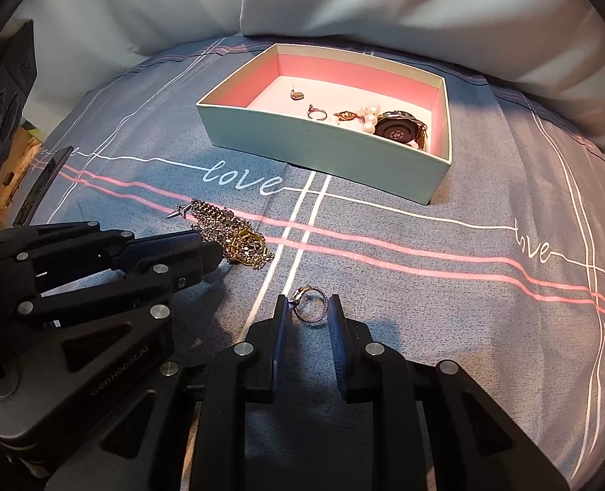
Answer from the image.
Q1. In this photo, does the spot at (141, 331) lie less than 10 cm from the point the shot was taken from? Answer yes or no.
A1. Yes

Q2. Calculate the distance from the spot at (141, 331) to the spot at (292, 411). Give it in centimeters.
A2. 8.9 cm

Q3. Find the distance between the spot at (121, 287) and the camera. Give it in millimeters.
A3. 71 mm

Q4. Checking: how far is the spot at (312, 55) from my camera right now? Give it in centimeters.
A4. 21.9 cm

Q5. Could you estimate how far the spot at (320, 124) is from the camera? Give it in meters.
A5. 0.145 m

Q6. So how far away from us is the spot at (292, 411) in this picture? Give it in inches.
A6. 4.3 in

